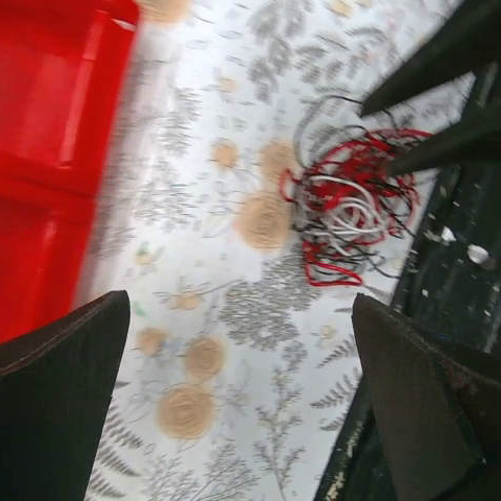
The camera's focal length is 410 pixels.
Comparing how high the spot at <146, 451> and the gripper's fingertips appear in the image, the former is lower.
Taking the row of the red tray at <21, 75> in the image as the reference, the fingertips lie below it.
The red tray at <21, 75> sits 23 centimeters from the gripper's fingertips.
